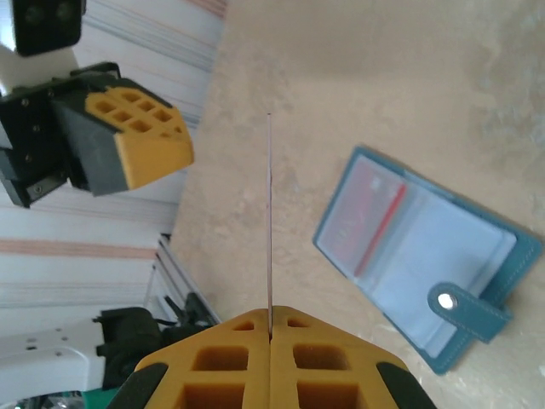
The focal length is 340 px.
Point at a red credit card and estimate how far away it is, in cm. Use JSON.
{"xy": [371, 193], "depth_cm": 28.0}
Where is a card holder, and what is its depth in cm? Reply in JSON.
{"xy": [439, 263], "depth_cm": 22.5}
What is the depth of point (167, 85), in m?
0.636
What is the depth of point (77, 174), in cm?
21.1
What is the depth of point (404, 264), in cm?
24.6
